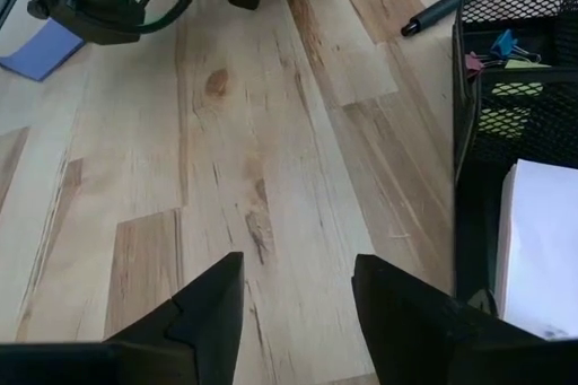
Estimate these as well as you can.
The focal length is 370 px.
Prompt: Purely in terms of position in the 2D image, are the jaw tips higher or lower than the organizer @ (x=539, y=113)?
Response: lower

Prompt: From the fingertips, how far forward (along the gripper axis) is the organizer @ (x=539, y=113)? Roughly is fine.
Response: 2 in

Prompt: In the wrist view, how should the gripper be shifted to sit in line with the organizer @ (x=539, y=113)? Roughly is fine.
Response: right 4 in and up 2 in

